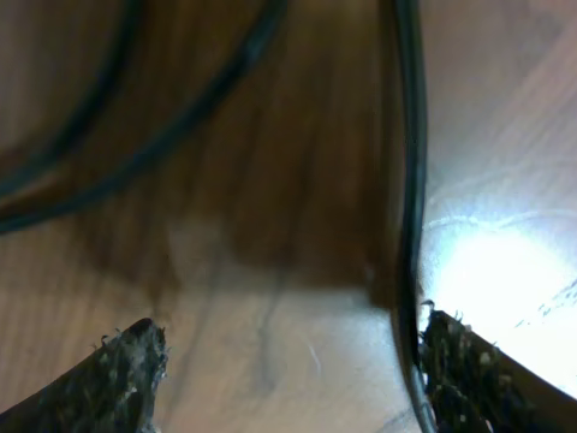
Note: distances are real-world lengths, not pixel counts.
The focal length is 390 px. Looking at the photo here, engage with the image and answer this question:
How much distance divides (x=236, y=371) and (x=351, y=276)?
0.152 feet

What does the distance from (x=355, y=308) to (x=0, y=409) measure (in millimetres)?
124

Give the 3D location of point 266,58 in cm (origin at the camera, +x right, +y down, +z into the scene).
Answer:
(-0.5, -3.5, 8.6)

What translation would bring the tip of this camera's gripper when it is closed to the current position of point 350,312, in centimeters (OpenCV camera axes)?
(1.8, -0.8, 1.2)

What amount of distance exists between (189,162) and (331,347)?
0.064 m

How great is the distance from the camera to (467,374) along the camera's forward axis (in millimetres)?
73

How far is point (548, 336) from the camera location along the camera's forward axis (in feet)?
0.343

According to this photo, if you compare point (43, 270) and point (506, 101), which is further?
point (43, 270)

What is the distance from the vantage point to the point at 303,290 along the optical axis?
0.346 ft

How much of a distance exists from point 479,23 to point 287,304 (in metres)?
0.080

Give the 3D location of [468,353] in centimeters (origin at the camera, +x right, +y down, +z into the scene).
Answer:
(3.4, 2.6, 7.3)

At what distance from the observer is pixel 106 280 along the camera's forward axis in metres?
0.109

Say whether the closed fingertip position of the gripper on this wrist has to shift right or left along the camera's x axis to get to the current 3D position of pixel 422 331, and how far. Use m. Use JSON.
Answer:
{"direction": "right", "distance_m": 0.038}

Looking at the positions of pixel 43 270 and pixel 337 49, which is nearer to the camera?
pixel 337 49

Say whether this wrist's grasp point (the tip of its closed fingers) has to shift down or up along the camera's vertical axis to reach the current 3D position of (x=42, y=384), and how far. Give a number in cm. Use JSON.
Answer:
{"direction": "down", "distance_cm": 2.0}

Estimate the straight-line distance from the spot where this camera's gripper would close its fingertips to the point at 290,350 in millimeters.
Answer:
18

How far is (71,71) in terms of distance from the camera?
0.090 meters

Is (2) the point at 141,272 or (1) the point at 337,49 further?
(2) the point at 141,272

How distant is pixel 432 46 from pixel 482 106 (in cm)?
1.8

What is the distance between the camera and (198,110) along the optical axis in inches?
3.58

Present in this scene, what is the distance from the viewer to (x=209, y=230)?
0.332 ft

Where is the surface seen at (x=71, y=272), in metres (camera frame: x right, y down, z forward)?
(-0.061, 0.016, 0.109)

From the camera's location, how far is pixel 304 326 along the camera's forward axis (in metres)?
0.109

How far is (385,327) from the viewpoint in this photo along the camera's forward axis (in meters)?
0.107

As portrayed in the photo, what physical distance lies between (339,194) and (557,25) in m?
0.057
